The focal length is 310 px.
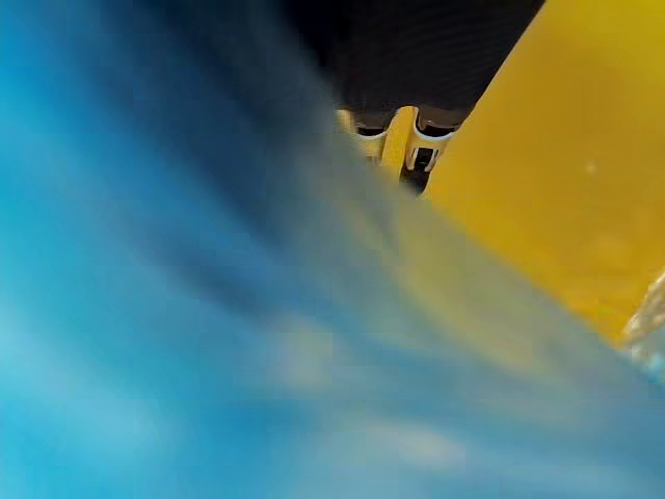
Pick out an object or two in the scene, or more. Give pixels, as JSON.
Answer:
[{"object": "yellow lid", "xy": [550, 177]}]

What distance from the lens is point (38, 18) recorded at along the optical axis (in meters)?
0.049

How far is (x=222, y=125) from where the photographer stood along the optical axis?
0.182 ft

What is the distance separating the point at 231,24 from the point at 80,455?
8.0cm

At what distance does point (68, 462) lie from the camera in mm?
47

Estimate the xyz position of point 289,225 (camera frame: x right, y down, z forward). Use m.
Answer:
(-0.008, -0.008, 0.067)

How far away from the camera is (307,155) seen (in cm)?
6.4

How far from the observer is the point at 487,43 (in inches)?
2.38

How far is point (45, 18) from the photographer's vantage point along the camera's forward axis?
0.051m

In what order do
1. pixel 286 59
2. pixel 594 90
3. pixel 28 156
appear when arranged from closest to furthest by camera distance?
1. pixel 28 156
2. pixel 286 59
3. pixel 594 90

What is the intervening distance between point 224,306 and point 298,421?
2.7 cm

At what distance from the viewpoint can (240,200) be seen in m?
0.057

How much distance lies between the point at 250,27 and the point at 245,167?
2.9 cm

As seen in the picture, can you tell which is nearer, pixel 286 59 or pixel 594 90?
pixel 286 59

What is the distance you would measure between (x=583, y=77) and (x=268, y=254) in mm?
208

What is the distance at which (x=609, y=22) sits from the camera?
158 millimetres

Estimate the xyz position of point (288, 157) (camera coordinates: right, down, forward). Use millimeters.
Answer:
(-7, -20, 61)
